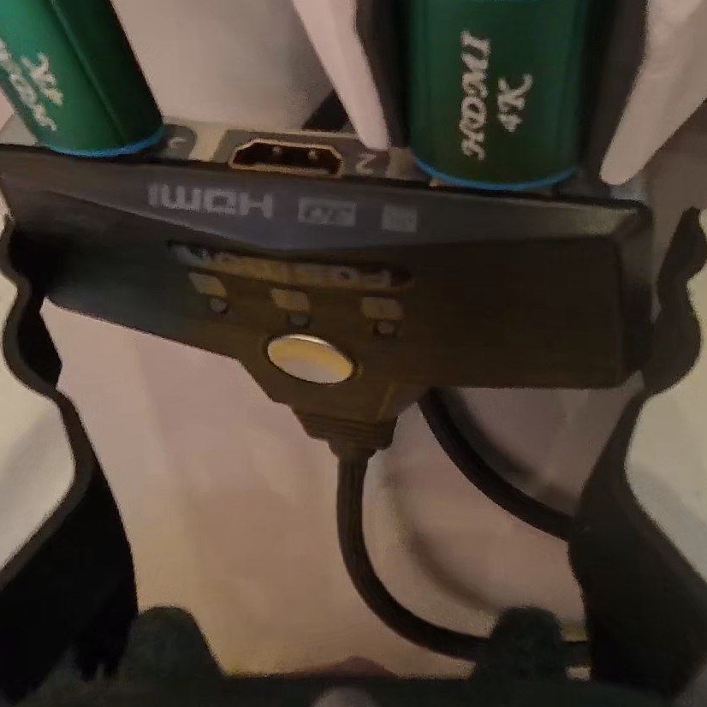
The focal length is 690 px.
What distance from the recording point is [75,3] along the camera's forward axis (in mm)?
70

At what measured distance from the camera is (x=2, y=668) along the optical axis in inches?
2.65

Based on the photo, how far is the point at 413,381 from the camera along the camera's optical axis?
0.112 metres

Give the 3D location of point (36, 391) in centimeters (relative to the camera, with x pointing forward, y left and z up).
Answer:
(8.3, 3.8, -0.4)

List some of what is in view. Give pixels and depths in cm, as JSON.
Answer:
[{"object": "black HDMI switch", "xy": [419, 323], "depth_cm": 9.8}]

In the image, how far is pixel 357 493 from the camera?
174mm

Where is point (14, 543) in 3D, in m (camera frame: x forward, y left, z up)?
(0.069, 0.032, -0.017)

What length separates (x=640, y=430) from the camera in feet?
0.260

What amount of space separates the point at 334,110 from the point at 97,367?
0.383ft

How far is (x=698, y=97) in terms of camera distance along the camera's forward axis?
6.2cm

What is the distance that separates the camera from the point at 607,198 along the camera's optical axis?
7.7 centimetres

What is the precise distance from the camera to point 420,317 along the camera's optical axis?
3.80 inches
